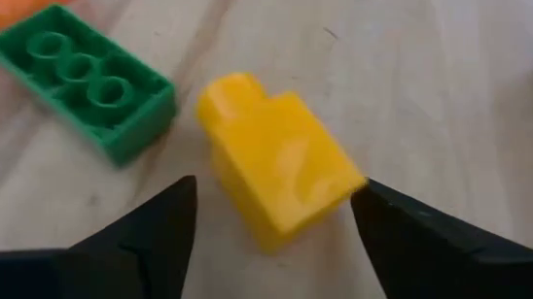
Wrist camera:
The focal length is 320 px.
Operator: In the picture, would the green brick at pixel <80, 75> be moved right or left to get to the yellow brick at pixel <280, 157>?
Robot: Right.
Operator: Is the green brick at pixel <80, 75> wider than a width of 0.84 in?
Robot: Yes.
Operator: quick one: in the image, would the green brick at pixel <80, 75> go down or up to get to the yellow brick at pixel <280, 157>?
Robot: Down.
